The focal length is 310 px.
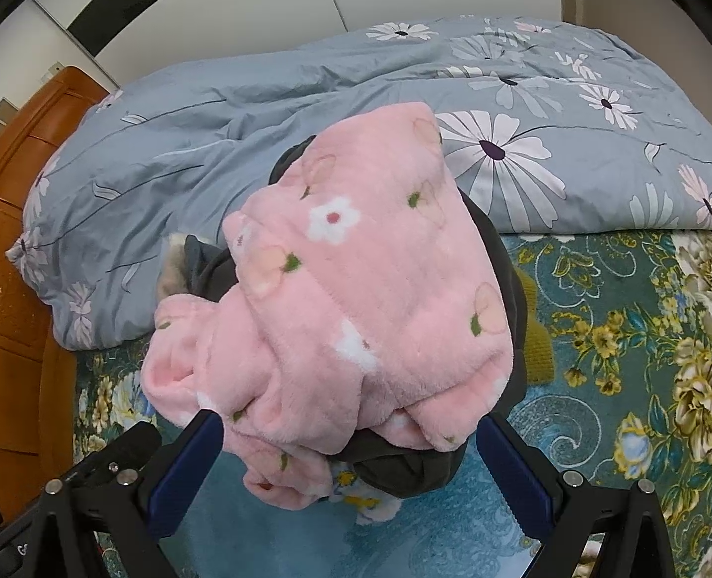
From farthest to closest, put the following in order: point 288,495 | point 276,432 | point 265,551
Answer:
1. point 265,551
2. point 288,495
3. point 276,432

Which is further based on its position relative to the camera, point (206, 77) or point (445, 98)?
point (206, 77)

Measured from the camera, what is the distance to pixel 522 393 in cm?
25.0

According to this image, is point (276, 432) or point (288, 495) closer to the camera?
point (276, 432)

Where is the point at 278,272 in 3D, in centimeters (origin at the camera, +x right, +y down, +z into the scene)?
(-4.9, -1.1, 19.1)

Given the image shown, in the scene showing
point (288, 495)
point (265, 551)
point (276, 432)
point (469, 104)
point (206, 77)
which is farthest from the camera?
point (206, 77)

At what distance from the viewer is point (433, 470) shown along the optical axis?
0.775 feet

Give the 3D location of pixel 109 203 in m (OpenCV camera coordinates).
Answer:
(-0.499, -0.193, 0.462)

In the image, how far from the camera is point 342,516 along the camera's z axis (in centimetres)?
31.6

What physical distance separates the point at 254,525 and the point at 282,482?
23.5 centimetres

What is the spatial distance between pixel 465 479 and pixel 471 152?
1.410 feet

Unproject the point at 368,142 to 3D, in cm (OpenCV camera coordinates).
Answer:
(1.0, -11.2, 21.5)

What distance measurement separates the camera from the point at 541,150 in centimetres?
36.5

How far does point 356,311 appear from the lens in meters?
0.18

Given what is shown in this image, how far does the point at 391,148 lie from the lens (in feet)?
0.71

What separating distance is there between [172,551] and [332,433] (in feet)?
1.74

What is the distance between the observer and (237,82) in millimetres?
547

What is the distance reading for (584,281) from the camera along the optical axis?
0.34m

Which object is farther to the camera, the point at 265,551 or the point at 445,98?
the point at 445,98

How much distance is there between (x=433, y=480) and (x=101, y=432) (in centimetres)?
75.8

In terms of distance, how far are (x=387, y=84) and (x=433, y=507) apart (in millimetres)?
704

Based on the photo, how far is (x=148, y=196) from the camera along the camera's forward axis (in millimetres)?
482

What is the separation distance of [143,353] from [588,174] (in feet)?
2.86
